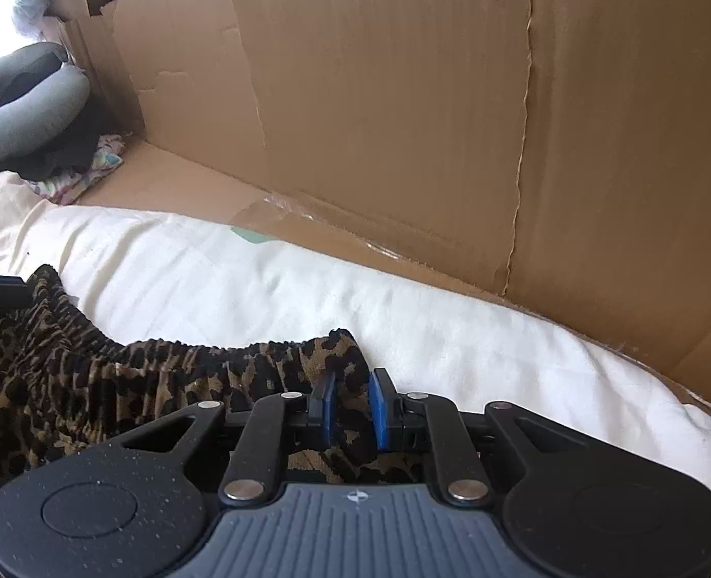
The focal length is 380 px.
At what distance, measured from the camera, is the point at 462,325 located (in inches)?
7.70

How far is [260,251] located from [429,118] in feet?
0.46

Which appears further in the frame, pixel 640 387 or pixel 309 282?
pixel 309 282

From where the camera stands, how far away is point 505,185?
6.63 inches

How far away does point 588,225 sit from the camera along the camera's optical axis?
0.15m

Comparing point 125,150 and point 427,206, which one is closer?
point 427,206

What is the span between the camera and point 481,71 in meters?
0.14

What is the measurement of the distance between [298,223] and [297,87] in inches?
4.29

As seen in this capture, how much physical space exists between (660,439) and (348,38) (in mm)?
251

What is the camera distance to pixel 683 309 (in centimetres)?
13.1

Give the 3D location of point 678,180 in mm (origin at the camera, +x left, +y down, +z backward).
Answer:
(-121, -41, -101)

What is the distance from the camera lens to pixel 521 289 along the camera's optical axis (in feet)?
0.67

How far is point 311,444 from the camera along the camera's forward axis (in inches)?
3.64

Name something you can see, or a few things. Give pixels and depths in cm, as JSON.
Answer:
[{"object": "cardboard wall", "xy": [415, 121], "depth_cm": 18.0}]

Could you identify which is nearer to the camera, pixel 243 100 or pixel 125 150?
pixel 243 100

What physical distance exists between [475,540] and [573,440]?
0.04m

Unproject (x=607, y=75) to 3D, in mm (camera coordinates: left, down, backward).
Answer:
(-89, -76, -98)

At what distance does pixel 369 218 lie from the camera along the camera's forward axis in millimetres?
256
